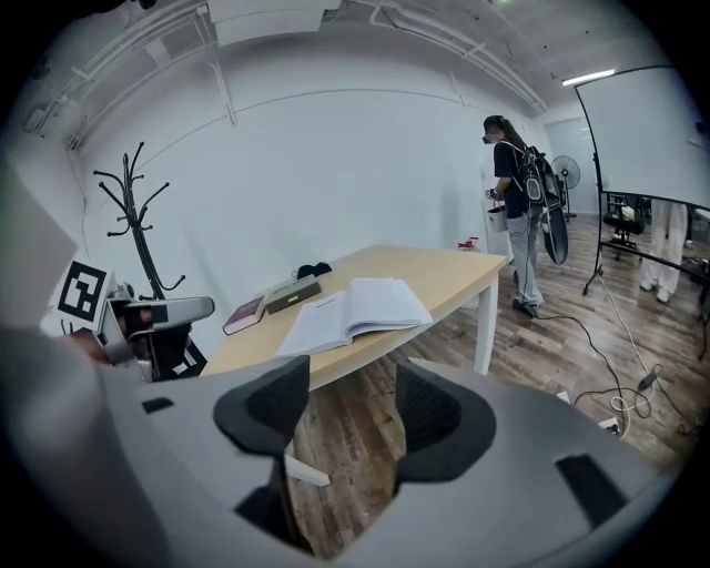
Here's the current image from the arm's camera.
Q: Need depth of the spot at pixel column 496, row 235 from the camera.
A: The spot at pixel column 496, row 235 sits about 172.0 centimetres away.
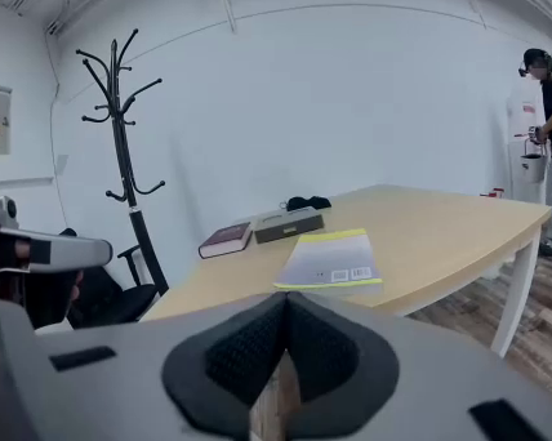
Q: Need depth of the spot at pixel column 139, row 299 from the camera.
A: The spot at pixel column 139, row 299 sits about 108.4 centimetres away.
